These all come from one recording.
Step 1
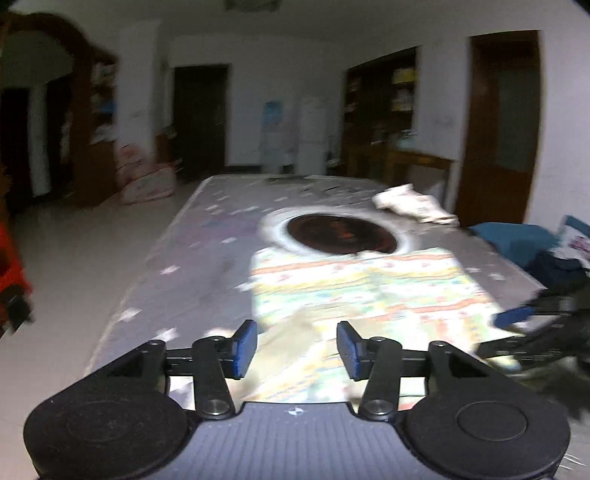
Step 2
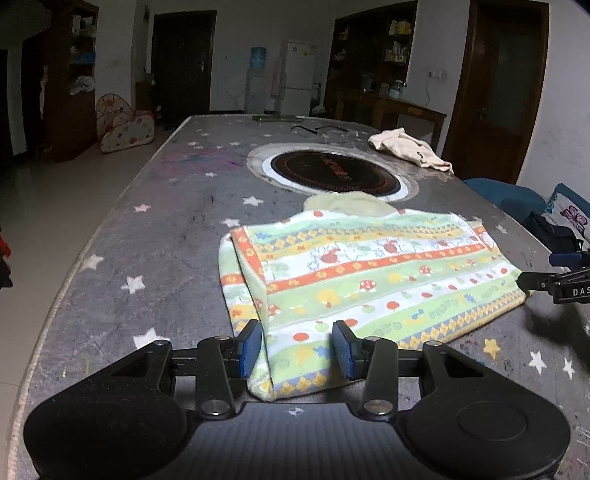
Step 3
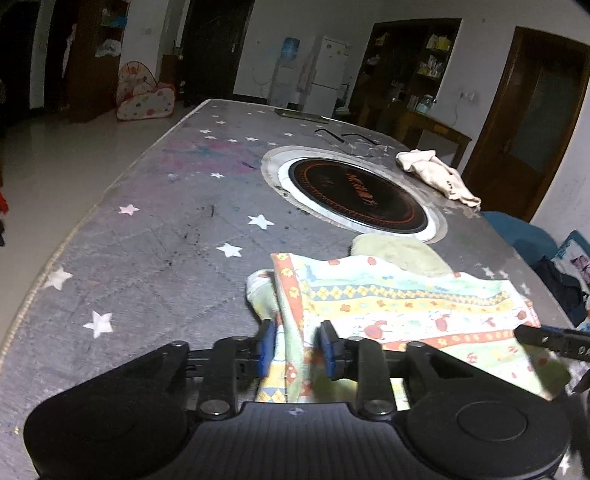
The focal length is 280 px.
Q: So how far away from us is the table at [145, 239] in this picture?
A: 0.22 m.
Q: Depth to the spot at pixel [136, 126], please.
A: 2.47 m.
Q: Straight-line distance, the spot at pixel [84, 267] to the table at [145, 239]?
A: 0.06 m.
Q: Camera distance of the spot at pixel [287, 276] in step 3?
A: 0.18 m.
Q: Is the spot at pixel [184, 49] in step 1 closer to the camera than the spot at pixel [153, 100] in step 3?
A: No.
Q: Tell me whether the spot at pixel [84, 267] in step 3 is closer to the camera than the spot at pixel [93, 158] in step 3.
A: Yes.
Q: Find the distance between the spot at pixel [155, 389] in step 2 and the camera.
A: 0.06 m.
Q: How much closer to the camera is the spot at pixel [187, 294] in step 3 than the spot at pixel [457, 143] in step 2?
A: 1.96 m.
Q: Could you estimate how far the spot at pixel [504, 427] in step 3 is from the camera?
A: 0.04 m.
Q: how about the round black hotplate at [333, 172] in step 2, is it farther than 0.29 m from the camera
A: Yes.
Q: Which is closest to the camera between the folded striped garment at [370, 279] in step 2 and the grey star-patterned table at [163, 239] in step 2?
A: The folded striped garment.
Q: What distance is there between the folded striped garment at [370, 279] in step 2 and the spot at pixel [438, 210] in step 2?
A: 0.26 m.
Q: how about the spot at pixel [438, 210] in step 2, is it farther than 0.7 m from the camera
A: No.
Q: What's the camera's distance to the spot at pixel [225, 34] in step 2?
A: 3.60 m.
